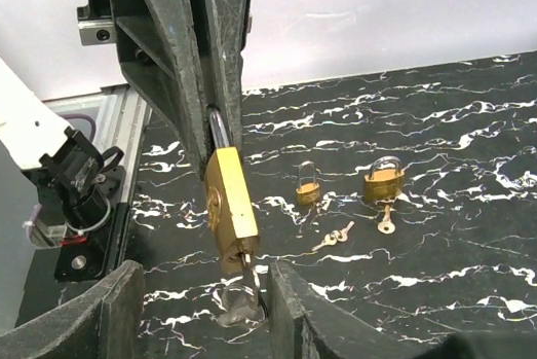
the small padlock at pixel column 308, row 189 distance along gripper axis:
30.8 centimeters
L/R of the small padlock at pixel column 308, row 189 w.r.t. gripper:
right
